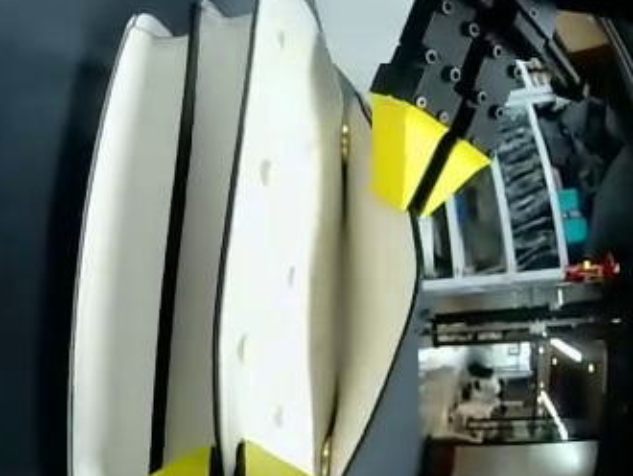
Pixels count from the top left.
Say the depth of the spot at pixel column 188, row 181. Approximately 0.117 m.
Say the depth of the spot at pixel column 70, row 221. Approximately 0.122 m.
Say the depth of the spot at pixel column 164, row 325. Approximately 0.109 m.
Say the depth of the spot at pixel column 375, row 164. Approximately 0.156 m.
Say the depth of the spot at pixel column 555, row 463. Approximately 3.024 m.
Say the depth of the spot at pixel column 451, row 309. Approximately 2.621 m.
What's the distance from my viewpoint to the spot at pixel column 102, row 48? Approximately 0.146 m.
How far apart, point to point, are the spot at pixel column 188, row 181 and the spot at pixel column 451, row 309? Approximately 2.725 m.
